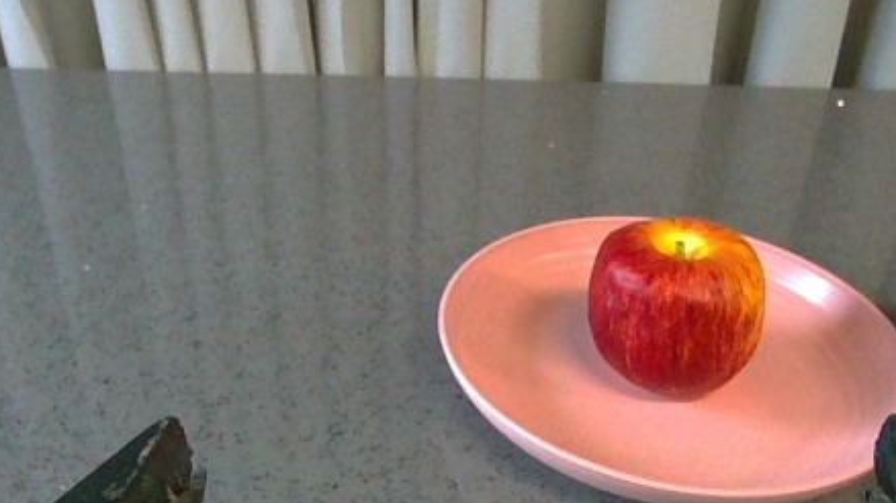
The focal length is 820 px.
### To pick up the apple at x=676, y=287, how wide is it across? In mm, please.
67 mm

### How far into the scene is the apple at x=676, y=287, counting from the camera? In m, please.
0.302 m

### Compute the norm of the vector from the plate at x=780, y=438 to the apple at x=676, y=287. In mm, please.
76 mm

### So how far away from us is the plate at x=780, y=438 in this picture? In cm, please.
31.6 cm

